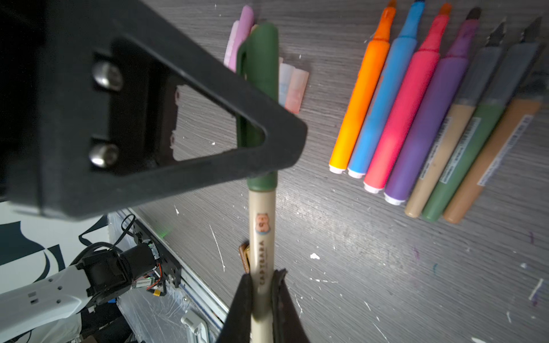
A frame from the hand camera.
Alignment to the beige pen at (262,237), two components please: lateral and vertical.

0.000 m to the right and 0.032 m up

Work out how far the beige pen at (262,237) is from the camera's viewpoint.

approximately 0.077 m

